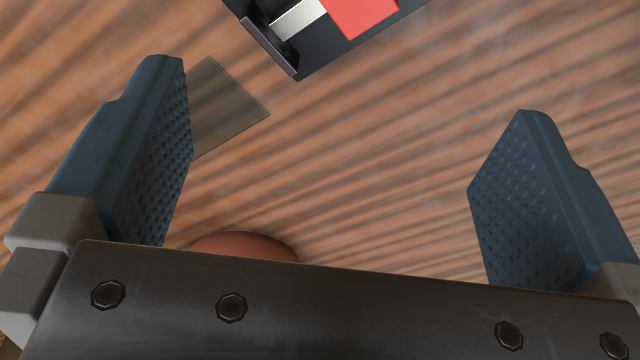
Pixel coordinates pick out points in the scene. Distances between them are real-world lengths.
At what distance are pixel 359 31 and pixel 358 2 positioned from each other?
0.024 meters

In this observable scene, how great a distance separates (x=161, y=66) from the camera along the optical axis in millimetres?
107

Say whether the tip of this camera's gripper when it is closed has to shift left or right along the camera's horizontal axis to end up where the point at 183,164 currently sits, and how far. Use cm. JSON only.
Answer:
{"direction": "left", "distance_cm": 4.9}

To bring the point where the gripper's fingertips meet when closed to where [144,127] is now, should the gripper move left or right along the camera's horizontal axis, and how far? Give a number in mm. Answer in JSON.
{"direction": "left", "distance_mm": 47}

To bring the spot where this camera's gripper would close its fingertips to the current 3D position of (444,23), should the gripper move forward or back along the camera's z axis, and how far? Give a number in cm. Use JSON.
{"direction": "forward", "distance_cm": 27.9}

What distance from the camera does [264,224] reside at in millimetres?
683

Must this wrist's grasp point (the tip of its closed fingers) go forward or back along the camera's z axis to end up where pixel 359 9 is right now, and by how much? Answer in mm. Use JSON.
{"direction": "forward", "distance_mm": 194}

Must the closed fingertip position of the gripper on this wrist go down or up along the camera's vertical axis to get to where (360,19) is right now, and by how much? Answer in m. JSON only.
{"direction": "up", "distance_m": 0.113}

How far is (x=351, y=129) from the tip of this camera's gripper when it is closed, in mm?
393

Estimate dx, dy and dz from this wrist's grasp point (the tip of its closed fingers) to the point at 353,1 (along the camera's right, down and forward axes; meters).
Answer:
(0.018, -0.122, 0.190)

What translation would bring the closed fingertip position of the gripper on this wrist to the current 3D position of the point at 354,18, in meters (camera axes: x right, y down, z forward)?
(0.020, -0.113, 0.200)

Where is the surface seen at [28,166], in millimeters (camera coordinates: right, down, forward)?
(-417, -19, 595)

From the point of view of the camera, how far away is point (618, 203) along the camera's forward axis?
0.608 metres

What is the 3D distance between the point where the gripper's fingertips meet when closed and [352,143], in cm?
40.9

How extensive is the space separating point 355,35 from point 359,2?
2.8 cm

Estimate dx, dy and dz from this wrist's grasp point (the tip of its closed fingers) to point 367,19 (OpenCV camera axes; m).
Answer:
(0.030, -0.113, 0.200)

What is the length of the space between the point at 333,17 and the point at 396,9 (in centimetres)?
4.9

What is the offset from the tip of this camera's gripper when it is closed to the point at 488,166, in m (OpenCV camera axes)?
(0.046, 0.011, 0.003)

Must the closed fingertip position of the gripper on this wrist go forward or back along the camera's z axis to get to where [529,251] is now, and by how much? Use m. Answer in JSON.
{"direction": "back", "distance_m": 0.024}

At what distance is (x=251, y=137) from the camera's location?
536 millimetres
